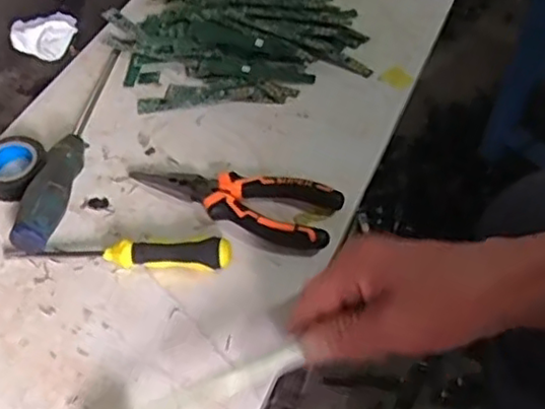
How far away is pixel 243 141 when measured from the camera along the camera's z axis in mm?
548

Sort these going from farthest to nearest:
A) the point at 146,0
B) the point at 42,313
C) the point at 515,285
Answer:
the point at 146,0 → the point at 42,313 → the point at 515,285

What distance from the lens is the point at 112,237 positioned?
1.617ft

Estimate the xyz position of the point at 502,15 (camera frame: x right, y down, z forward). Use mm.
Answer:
(394, -323, 1176)

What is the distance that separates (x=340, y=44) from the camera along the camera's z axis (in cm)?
60.3

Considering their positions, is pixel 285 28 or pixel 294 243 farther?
pixel 285 28

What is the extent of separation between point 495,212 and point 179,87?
0.933 ft

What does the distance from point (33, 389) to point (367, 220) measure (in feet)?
2.190

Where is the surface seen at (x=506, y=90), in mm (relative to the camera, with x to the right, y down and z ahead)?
(356, -173, 1044)

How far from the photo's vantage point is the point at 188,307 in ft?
1.475

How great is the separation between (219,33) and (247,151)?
0.417 feet

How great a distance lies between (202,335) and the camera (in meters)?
0.437

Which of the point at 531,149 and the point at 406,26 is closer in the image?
the point at 406,26

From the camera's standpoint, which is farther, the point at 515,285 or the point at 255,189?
the point at 255,189

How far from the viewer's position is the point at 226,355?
0.428m

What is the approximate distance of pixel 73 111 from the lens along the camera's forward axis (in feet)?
1.902

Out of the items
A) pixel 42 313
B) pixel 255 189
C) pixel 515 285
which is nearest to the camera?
pixel 515 285

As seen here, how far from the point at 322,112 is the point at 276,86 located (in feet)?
0.152

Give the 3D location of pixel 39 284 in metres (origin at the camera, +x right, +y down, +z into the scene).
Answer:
(-0.159, 0.054, 0.465)

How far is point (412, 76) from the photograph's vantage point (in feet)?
1.891

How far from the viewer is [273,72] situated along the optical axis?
0.586 meters

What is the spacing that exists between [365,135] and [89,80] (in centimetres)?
24.7

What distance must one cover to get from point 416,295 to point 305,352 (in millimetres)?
74
